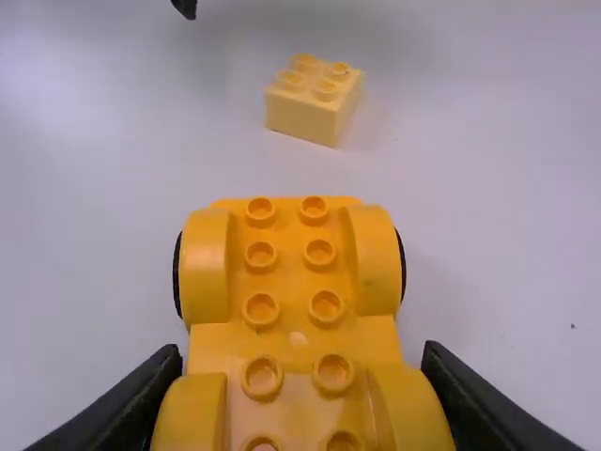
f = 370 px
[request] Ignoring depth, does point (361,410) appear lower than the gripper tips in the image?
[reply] yes
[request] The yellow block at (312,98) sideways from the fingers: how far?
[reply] 0.3 cm right
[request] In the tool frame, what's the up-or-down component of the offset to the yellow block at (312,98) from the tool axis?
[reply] 5.5 cm up
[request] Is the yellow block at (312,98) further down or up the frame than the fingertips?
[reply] up
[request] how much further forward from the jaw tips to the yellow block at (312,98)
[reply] 9.3 cm
